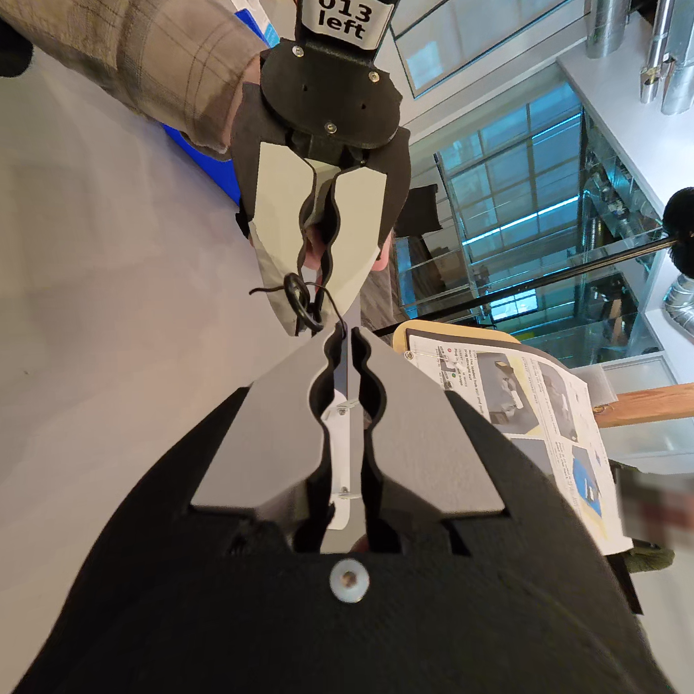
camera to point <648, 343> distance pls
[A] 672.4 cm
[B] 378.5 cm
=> [B]
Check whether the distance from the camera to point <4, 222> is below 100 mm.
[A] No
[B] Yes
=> [A]
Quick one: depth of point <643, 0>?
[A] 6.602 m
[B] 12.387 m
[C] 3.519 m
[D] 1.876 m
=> [C]
